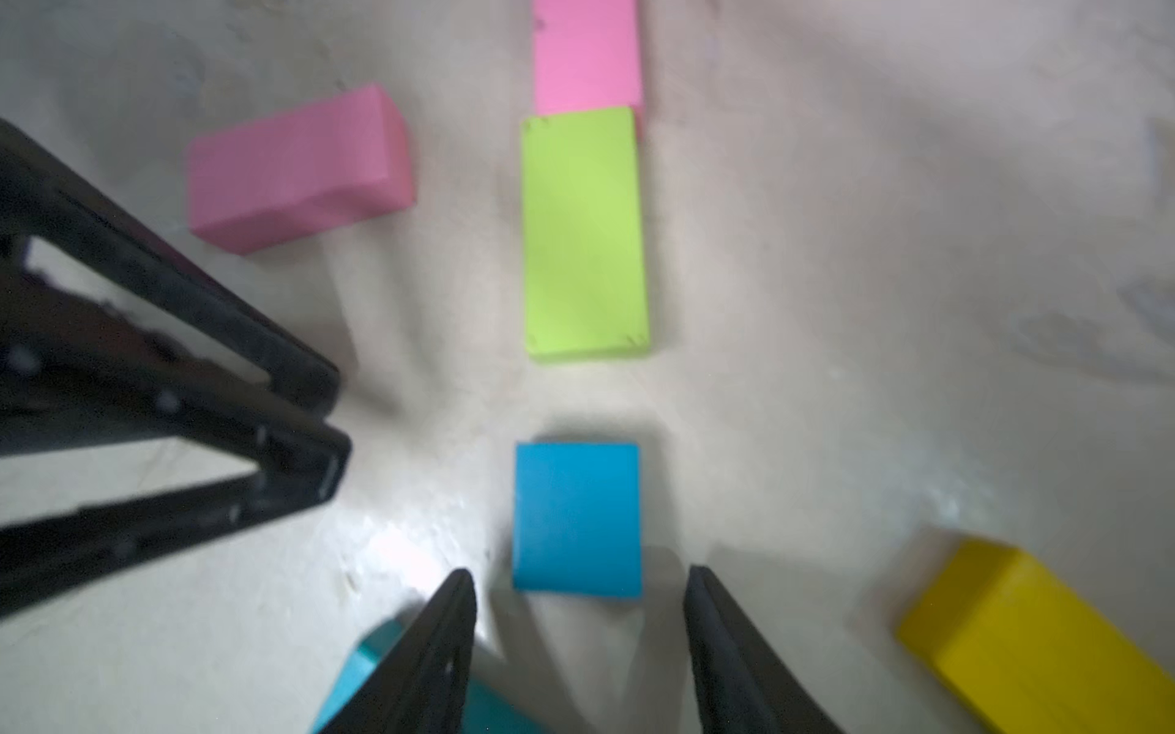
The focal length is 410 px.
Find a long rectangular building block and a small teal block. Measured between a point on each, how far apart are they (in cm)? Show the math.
Long rectangular building block: at (581, 187), depth ≈ 10.7 cm
Small teal block: at (577, 482), depth ≈ 9.5 cm
Gap in the image plane ≈ 6.8 cm
Depth gap = 10.7 - 9.5 = 1.2 cm
Straight-line distance = √(gap in the image plane² + depth gap²) = √(6.8² + 1.2²) = 6.9 cm
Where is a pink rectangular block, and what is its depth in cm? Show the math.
Pixel: (312, 169)
Opposite edges: (188, 203), (407, 140)
Span in pixels = √((407 - 188)² + (203 - 140)²) = 228 px
Real span ≈ 6.5 cm
Depth = focal length · real span / span in pixels = 410 · 6.5 / 228 = 11.7 cm
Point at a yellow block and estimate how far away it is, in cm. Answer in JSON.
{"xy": [1018, 646], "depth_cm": 8.3}
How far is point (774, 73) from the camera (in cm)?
12.3
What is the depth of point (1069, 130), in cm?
11.1
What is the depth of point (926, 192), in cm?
11.3
